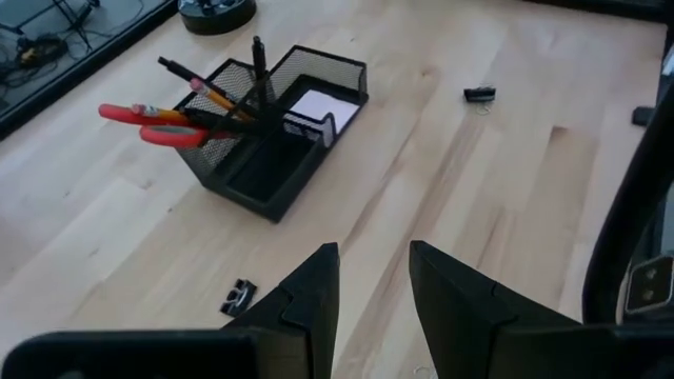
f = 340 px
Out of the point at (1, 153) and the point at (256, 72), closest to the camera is the point at (256, 72).
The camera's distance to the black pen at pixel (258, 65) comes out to 12.5 in.
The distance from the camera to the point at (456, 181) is 14.0 in.
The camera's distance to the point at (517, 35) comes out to 18.9 in.
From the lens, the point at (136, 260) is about 13.5 in away.
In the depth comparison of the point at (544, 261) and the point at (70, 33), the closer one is the point at (544, 261).
